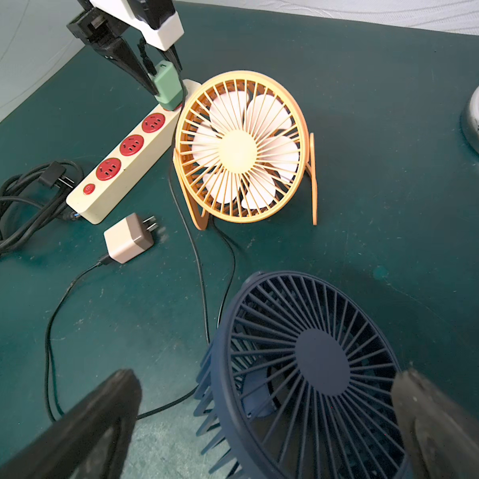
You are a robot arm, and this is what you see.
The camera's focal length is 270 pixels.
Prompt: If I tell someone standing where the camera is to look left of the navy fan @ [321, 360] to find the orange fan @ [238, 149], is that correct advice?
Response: Yes.

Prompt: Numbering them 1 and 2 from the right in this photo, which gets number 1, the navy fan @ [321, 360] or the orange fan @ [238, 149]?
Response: The navy fan.

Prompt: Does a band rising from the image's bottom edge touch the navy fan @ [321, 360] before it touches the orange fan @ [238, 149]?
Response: Yes.

